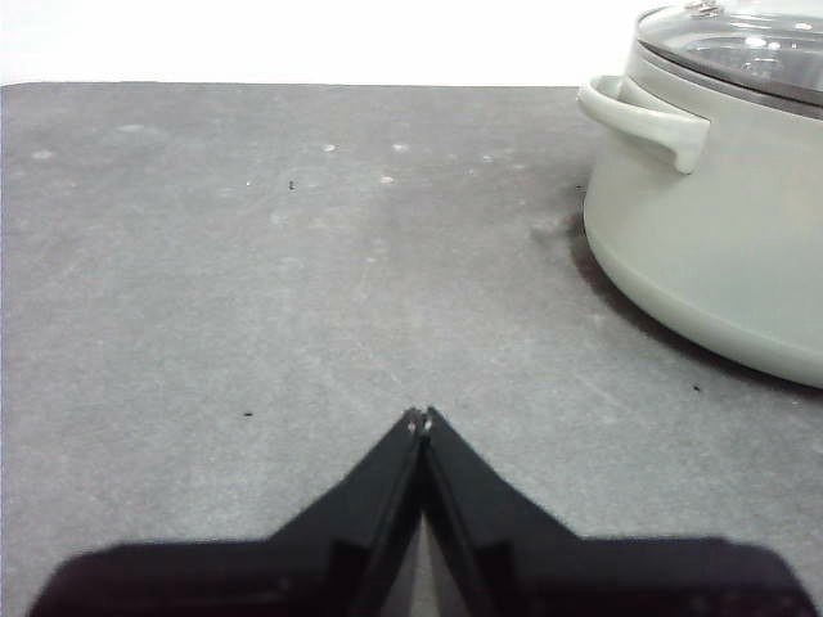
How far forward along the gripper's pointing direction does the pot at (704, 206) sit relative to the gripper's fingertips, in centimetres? 14.8
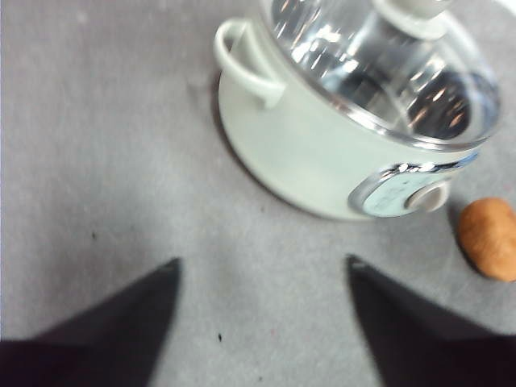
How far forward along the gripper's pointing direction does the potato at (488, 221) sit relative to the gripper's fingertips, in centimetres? 23.2
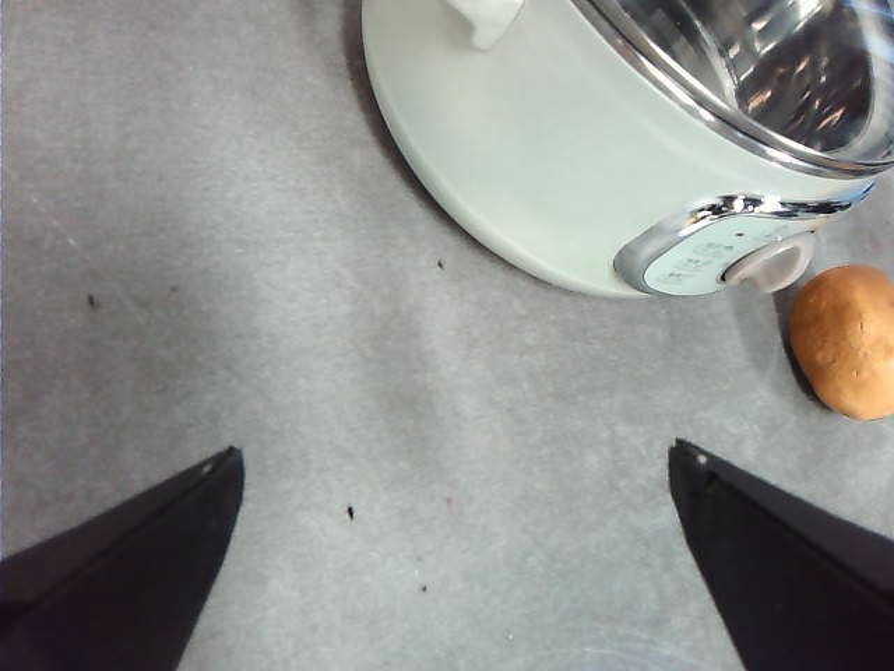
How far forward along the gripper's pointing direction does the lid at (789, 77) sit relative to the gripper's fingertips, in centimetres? 24.9
